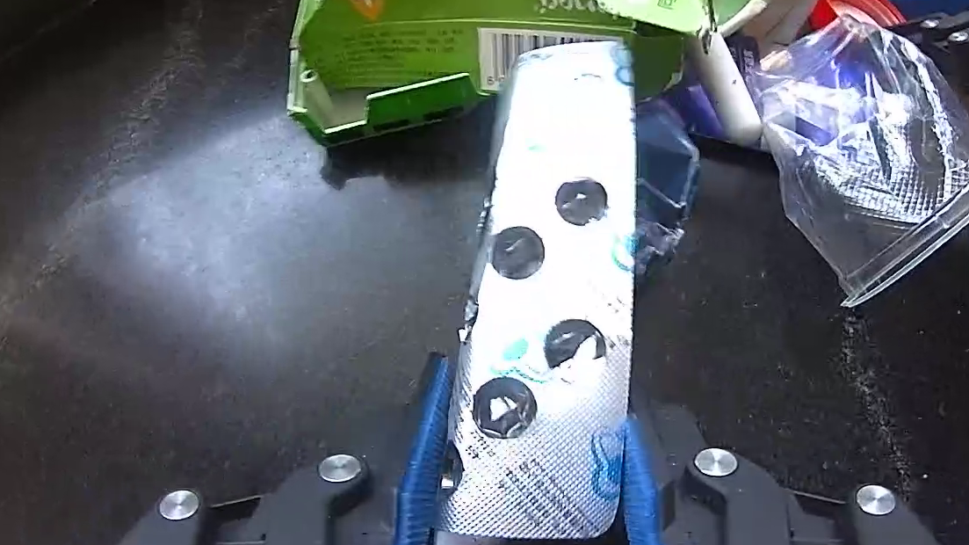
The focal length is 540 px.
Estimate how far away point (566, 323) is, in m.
0.102
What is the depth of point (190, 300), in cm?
13.8
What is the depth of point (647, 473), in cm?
8.0
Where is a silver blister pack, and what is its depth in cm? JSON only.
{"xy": [540, 399], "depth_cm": 9.6}
